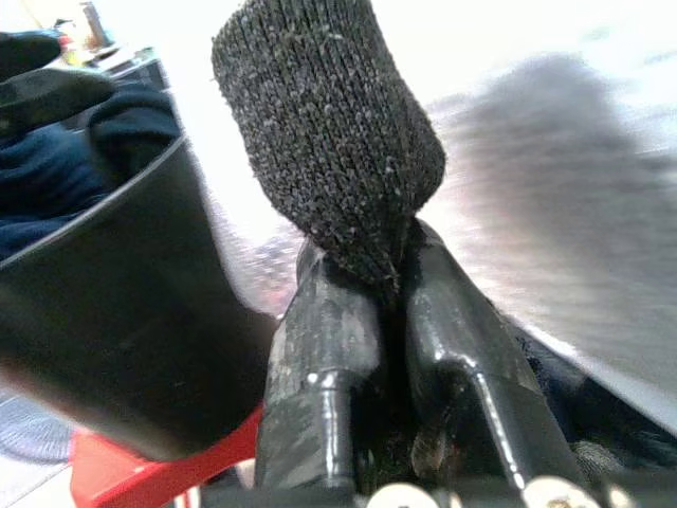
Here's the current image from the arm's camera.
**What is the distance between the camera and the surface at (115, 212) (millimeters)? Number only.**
267

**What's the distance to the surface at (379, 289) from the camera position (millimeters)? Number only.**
67

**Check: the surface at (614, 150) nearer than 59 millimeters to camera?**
No.

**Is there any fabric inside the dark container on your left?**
Yes, there is navy fabric inside it.

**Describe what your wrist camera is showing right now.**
Your two black gripper fingers are pinching a piece of dark grey ribbed knit fabric above a pale, blurry surface. To the left is a dark container with navy fabric in it, and something bright red lies beneath it. The background is bright and washed out.

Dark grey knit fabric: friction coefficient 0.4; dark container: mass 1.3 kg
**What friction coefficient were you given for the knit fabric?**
The knit fabric's friction coefficient is given as 0.4.

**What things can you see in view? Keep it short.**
Black gripper fingers, dark grey knit fabric, a dark container, navy fabric, a red object

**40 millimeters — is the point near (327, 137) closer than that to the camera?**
No.

